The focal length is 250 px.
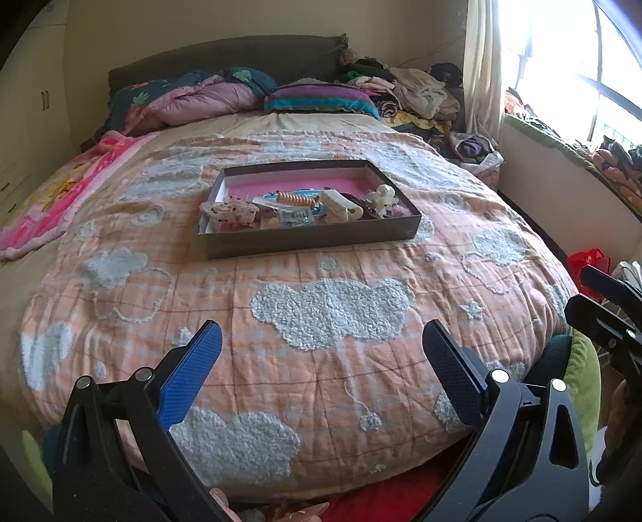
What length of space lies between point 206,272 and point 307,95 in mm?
1183

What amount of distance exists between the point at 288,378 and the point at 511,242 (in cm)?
45.0

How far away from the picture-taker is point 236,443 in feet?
0.522

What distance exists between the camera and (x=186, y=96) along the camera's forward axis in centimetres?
98.8

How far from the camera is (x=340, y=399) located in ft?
0.622

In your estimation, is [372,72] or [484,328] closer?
[484,328]

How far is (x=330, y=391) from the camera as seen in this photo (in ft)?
0.636

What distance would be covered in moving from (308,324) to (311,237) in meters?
0.113

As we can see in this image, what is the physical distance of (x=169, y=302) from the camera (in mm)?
240

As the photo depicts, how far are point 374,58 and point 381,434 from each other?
7.994 feet

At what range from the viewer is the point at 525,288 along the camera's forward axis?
0.285 metres

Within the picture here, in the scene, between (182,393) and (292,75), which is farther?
(292,75)

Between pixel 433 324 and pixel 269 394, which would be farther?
pixel 269 394

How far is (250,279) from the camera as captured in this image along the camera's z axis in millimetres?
275

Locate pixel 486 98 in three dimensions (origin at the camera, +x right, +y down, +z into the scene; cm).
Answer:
(124.2, -117.5, 124.6)

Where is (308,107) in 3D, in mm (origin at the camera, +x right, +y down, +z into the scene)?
(-61, -768, 1117)

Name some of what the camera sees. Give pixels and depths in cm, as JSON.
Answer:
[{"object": "white clip", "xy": [339, 205], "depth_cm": 33.2}, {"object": "shallow grey box", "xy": [313, 239], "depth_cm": 31.1}]

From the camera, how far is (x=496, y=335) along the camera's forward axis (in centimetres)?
23.3
